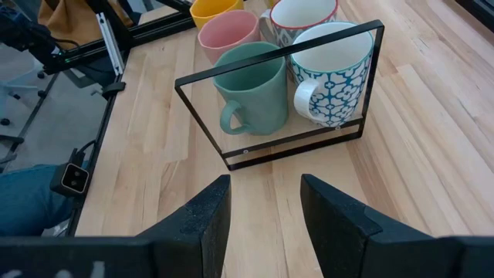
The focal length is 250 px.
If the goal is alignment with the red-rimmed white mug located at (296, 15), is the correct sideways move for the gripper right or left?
Right.
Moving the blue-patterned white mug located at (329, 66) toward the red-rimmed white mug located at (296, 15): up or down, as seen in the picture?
Up.
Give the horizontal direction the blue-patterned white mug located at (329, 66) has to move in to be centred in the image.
Left.
